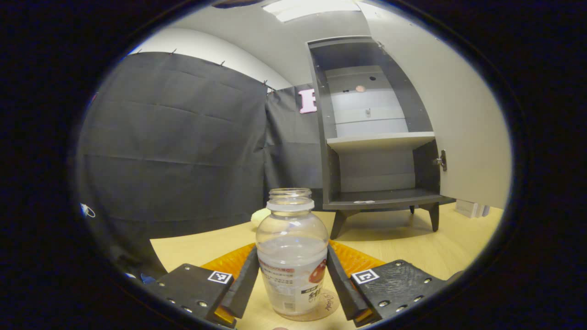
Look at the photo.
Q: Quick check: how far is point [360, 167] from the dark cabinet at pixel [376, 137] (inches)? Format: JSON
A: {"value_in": 12.3}
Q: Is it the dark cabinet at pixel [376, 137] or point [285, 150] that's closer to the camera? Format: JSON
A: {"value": "dark cabinet at pixel [376, 137]"}
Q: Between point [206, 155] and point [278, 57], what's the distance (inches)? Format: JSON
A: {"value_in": 98.5}
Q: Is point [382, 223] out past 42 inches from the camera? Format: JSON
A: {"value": false}
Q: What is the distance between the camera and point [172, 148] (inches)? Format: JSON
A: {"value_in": 27.5}
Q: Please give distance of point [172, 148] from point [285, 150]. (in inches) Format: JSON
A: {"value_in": 34.8}
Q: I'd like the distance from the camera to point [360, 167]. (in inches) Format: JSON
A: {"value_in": 25.7}
